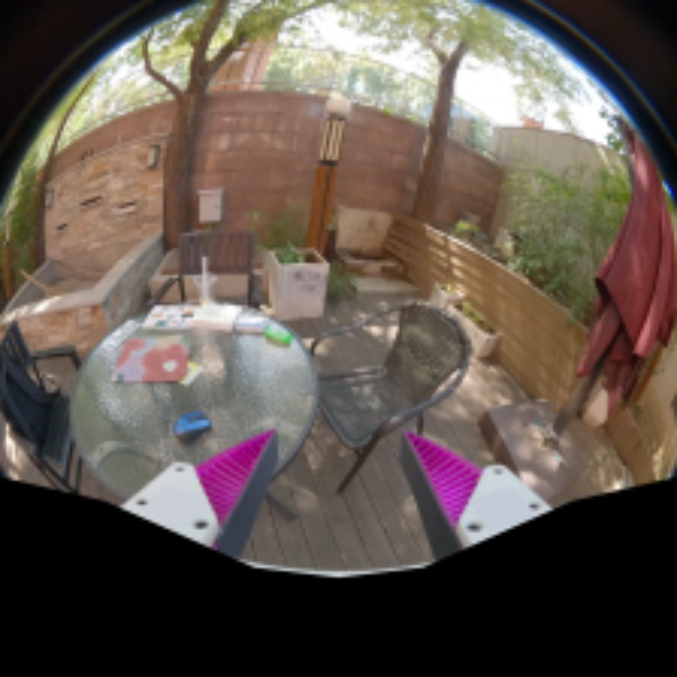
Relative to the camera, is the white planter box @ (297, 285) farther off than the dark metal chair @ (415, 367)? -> yes
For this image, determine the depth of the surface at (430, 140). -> around 8.8 feet
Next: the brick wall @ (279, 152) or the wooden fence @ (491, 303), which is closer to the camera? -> the wooden fence
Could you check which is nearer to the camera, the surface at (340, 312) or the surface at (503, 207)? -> the surface at (340, 312)
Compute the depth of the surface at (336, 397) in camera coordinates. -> around 3.7 feet
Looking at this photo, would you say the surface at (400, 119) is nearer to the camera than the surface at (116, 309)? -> no
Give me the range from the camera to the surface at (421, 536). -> around 3.1 feet
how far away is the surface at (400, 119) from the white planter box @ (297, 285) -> around 10.6 feet
